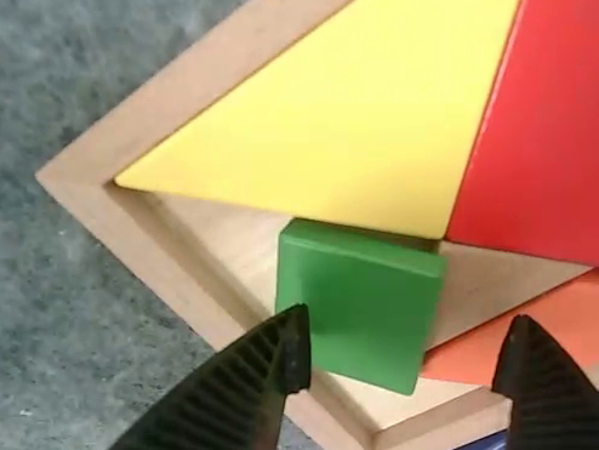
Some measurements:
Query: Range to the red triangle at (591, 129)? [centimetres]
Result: Estimated at 10.9 cm.
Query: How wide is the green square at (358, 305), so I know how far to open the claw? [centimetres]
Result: Roughly 3.7 cm.
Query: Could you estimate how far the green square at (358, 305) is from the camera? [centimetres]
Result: 12.7 cm or so.
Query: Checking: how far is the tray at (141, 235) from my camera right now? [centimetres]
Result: Looks like 12.5 cm.
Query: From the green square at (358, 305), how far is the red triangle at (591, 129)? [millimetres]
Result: Straight line: 62 mm.
